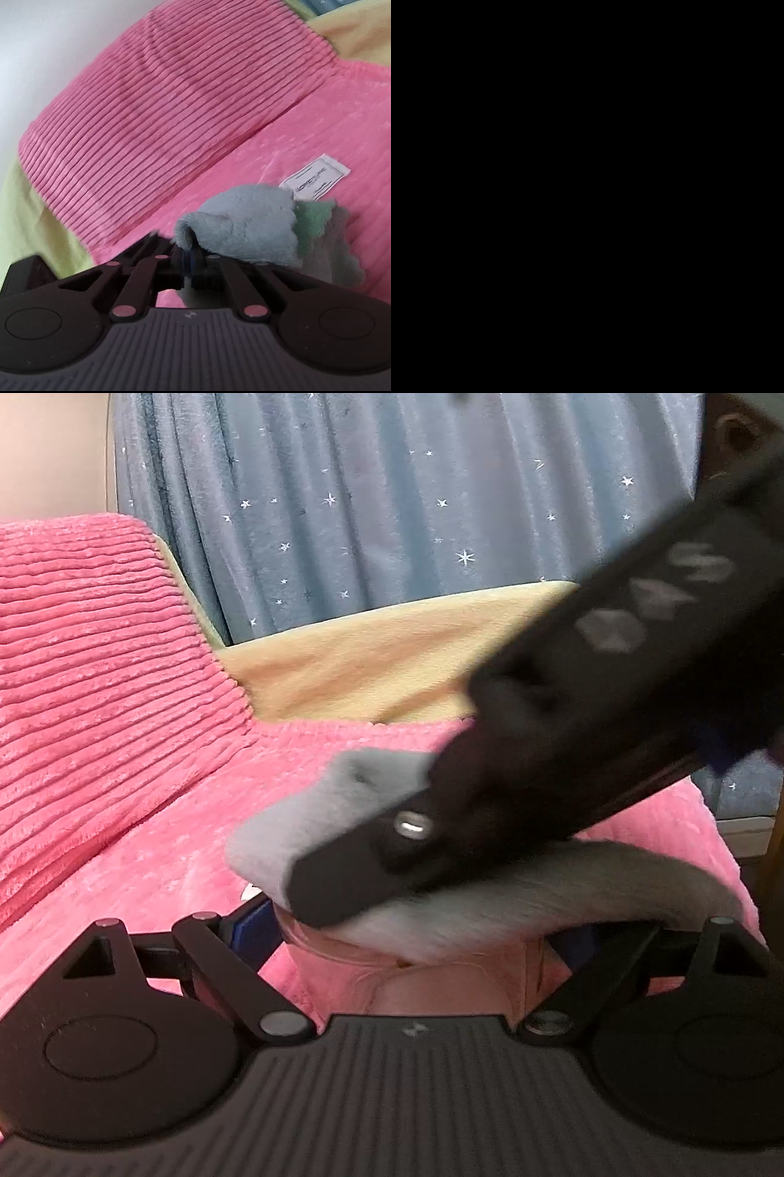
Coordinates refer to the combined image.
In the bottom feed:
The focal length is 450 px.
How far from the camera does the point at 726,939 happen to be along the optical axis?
0.234ft

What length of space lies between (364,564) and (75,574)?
0.49 m

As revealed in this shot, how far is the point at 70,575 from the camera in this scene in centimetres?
43.0

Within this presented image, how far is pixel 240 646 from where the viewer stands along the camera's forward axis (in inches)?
25.67

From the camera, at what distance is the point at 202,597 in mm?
720

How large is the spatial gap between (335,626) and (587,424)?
562mm

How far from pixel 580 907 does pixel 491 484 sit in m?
0.77

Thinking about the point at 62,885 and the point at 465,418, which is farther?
the point at 465,418

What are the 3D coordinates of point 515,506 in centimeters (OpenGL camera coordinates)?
(20.2, 47.0, -63.0)

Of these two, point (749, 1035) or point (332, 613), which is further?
point (332, 613)

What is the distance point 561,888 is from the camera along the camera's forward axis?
92 millimetres

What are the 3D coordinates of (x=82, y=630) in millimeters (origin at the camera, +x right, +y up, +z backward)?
(-382, 188, -433)

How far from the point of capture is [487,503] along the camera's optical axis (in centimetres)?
64.2

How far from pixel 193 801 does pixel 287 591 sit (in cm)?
50.3

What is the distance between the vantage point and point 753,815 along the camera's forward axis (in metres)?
0.69

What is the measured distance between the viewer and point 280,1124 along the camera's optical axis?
0.135 feet
